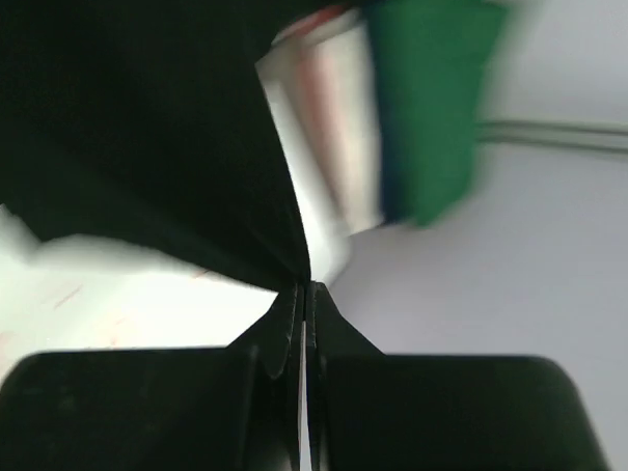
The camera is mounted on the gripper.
The camera depth at the surface at (24, 347) is 277 millimeters.
Between the surface at (76, 151) and the surface at (136, 267), the object deeper in the scene is the surface at (136, 267).
Measured from the camera, the surface at (130, 89) is 180 millimeters away.
The surface at (416, 188) has a depth from the camera of 451 millimeters.
Looking at the surface at (591, 370) and the surface at (231, 193), the one further back is the surface at (591, 370).
The vector from the surface at (130, 89) to the surface at (591, 370) has a length of 401 millimeters.
